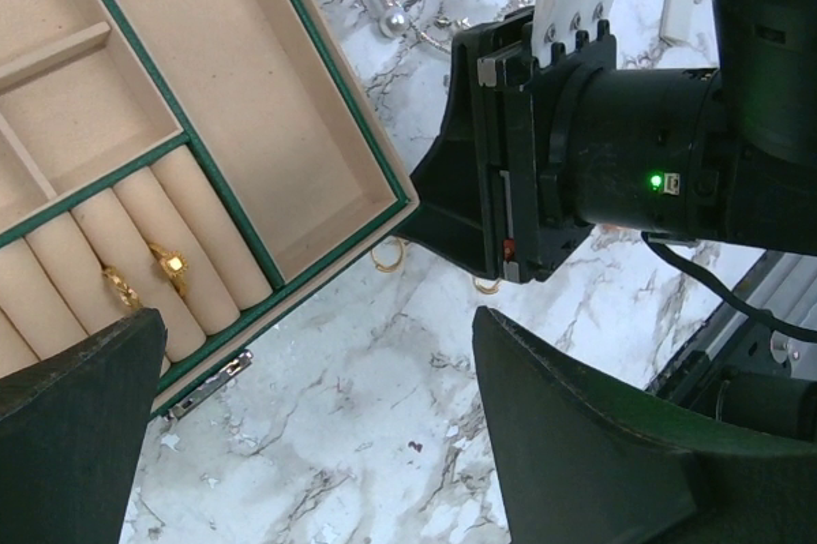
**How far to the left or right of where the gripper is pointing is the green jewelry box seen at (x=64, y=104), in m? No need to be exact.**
About 0.09 m to the left, I think.

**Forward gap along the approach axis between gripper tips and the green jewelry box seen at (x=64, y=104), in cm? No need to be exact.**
9 cm or so.

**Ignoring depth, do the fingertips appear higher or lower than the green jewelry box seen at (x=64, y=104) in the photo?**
In the photo, the fingertips appear lower than the green jewelry box seen at (x=64, y=104).

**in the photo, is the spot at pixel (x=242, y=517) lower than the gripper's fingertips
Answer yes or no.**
Yes.

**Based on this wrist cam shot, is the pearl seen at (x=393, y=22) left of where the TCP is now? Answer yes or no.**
No

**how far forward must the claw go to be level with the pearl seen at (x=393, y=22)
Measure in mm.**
The pearl seen at (x=393, y=22): 208 mm.

